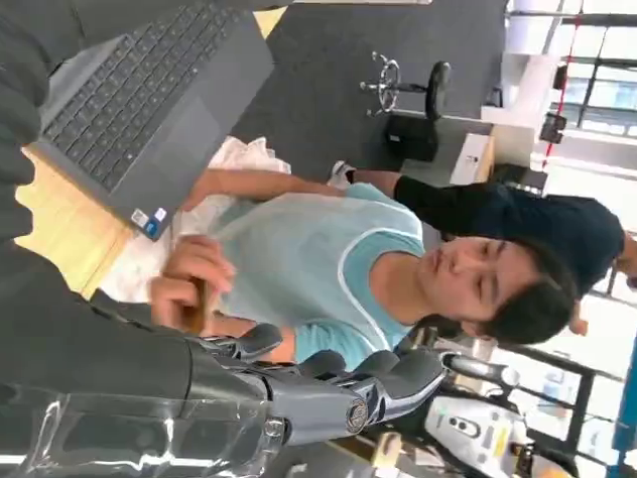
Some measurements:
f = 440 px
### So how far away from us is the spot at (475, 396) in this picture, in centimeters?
181 centimeters

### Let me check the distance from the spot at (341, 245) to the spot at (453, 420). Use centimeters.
134 centimeters

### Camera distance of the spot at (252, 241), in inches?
34 inches

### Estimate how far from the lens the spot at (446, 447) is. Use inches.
70 inches

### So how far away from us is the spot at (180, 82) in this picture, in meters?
0.58 meters

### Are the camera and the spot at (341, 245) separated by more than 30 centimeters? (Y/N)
Y

